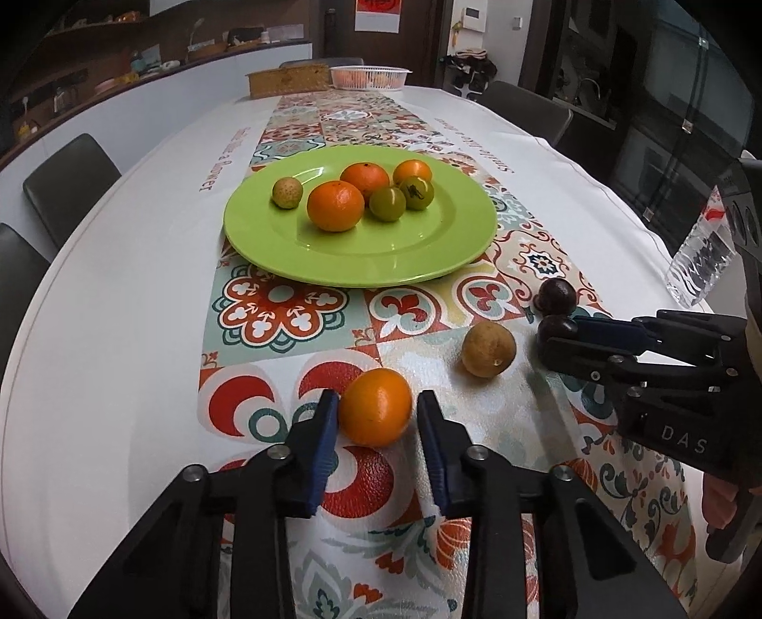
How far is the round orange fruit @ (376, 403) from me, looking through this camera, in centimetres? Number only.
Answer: 11.0
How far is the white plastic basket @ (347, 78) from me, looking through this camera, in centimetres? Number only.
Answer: 67.0
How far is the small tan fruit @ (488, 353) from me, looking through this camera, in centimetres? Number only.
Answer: 13.1
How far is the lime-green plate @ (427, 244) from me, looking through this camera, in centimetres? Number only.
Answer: 19.5
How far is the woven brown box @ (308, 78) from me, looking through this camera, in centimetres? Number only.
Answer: 65.0
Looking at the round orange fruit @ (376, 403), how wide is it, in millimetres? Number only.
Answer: 29
